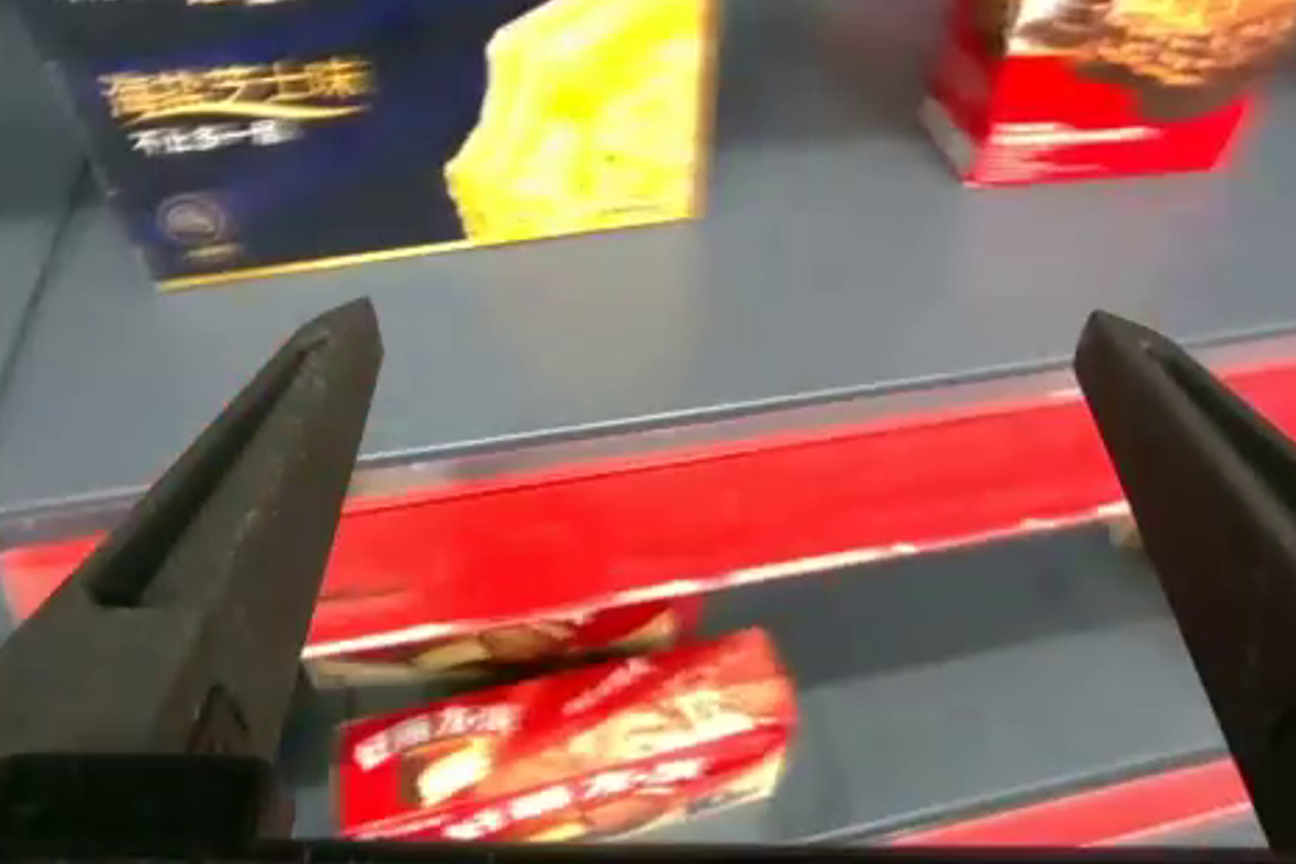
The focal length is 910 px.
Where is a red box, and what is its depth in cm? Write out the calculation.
Position in the image: (583, 753)
Endpoints: (340, 811), (796, 707)
Span in the image = sqrt((796 - 340)^2 + (811 - 707)^2) = 468 px
True span ≈ 24.6 cm
Distance from the camera = focal length * true span / span in the image = 910 * 24.6 / 468 = 47.8 cm
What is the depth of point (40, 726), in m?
0.064
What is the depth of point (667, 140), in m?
0.278
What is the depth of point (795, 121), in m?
0.342
